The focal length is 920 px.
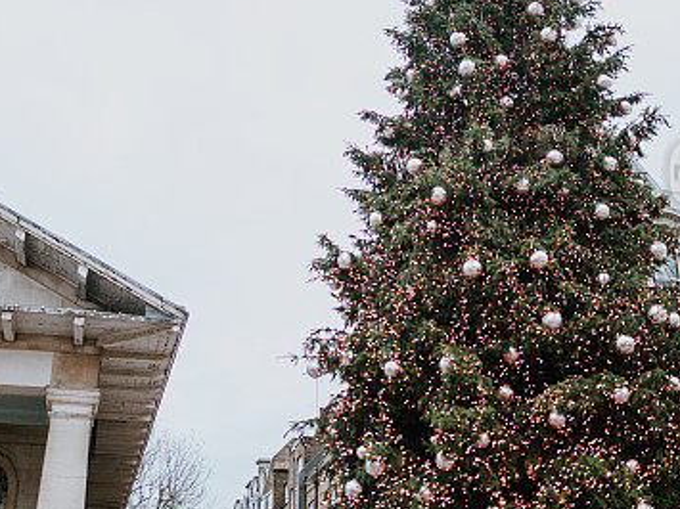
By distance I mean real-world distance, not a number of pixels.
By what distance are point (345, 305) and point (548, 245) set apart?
361 centimetres

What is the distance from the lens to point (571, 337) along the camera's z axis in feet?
45.1

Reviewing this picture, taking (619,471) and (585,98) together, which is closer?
(619,471)

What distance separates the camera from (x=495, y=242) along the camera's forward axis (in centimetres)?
1440

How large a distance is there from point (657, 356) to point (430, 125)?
18.2ft

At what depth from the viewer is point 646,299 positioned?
14.4 m

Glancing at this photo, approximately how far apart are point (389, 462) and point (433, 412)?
3.66 ft

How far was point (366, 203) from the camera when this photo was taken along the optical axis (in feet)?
53.5

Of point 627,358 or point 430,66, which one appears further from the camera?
point 430,66

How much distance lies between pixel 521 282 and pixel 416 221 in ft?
6.37

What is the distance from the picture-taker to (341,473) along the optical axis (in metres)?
15.2

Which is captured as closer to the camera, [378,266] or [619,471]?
[619,471]

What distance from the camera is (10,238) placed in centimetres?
1408

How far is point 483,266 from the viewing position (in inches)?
557

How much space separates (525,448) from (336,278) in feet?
14.3

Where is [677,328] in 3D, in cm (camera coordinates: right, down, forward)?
(524, 112, 1456)

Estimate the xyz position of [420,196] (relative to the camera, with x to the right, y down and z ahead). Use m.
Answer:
(1.34, -0.99, 15.32)

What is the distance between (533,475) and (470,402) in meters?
1.30

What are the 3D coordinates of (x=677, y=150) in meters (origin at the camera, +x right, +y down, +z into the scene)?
(7.70, -2.41, 21.02)

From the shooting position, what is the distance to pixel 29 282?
564 inches

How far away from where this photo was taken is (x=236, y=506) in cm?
7393
